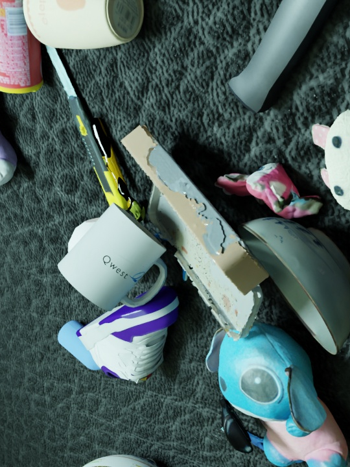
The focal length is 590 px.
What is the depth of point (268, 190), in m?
0.54
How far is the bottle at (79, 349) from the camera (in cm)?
98.0
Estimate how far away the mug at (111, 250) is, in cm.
70.5
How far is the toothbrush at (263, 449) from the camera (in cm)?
77.1
